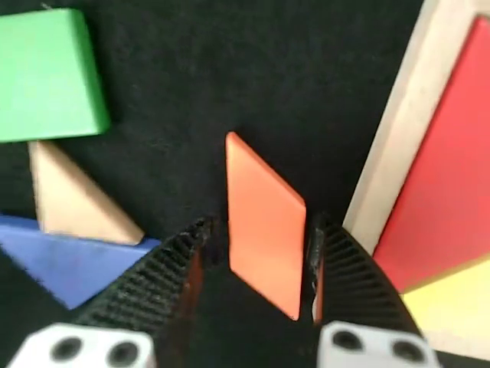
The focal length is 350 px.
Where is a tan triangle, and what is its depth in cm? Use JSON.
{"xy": [73, 199], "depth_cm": 12.0}
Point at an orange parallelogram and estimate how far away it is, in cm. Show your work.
Location: (263, 223)
Opposite edges: (228, 227), (305, 224)
Size in the image = √((305 - 228)² + (227 - 224)²) = 77 px
Physical size ≈ 2.6 cm
Distance from the camera = focal length · physical size / size in the image = 350 · 2.6 / 77 = 11.8 cm
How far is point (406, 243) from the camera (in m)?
0.119
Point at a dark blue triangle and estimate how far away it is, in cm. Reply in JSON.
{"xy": [62, 256], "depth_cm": 13.1}
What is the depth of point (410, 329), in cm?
8.0
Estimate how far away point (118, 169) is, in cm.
11.9
